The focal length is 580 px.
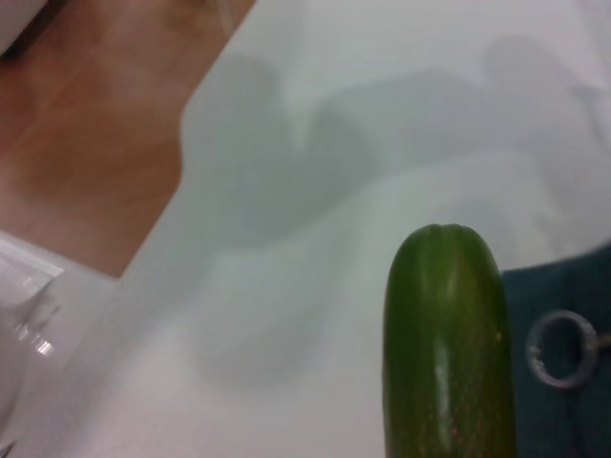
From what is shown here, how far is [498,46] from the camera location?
0.433m

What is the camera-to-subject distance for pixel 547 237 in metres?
0.372

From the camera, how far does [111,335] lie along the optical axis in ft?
0.969

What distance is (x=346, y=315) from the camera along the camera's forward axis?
0.324 metres

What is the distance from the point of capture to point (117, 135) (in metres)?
1.203

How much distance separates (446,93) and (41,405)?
0.314 meters

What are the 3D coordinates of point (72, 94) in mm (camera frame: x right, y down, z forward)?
(-503, -287, 1223)

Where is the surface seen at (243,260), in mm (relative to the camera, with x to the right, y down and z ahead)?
(-39, 17, 327)

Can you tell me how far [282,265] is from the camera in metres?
0.330

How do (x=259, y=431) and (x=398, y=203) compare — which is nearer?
(x=259, y=431)

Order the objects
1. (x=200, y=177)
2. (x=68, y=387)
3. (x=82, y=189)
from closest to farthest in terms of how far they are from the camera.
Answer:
(x=68, y=387), (x=200, y=177), (x=82, y=189)

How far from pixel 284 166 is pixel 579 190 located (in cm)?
20.1

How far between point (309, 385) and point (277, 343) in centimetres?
2.8

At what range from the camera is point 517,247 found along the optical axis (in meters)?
0.365

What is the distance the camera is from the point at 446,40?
16.81 inches

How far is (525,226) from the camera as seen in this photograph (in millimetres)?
373

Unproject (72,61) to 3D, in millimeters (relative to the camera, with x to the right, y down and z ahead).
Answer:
(-516, -366, 1257)

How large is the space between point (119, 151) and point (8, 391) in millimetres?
618

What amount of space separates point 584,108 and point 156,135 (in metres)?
0.960

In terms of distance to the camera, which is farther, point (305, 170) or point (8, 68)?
point (8, 68)

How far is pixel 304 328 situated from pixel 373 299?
4.5 centimetres

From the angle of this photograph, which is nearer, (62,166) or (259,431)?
(259,431)

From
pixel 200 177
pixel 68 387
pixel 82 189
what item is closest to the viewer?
pixel 68 387
